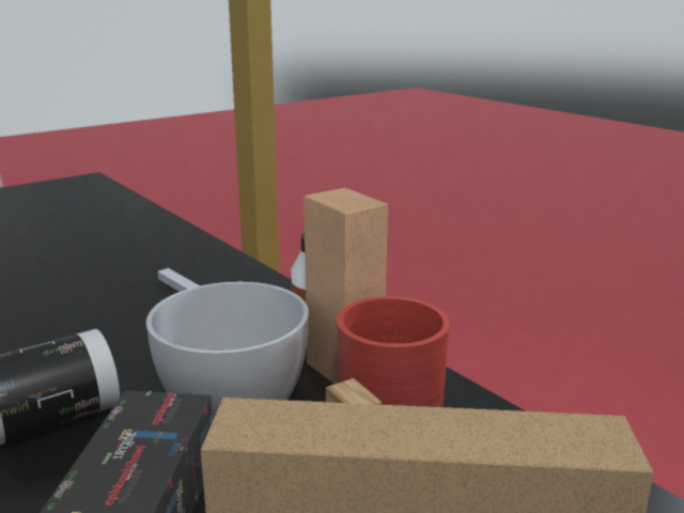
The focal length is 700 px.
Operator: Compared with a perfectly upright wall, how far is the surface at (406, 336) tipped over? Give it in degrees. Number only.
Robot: 1
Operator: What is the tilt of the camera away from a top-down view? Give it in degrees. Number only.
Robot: 69
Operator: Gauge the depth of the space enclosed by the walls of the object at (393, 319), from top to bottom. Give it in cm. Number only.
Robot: 7.5
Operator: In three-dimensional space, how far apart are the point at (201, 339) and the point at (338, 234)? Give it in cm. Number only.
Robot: 17.1
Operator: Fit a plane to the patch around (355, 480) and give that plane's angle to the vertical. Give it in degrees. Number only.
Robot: 0
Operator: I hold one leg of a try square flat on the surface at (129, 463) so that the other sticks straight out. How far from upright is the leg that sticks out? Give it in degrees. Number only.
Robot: 0
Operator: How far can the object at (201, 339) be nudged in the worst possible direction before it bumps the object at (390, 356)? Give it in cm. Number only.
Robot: 2.9
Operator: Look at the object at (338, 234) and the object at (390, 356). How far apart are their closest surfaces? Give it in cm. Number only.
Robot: 0.5
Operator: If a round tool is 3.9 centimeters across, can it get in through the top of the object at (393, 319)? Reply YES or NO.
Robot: YES
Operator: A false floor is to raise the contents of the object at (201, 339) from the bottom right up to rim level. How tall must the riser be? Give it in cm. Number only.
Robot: 6.8
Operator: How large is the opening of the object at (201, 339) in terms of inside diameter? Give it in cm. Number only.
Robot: 12.1
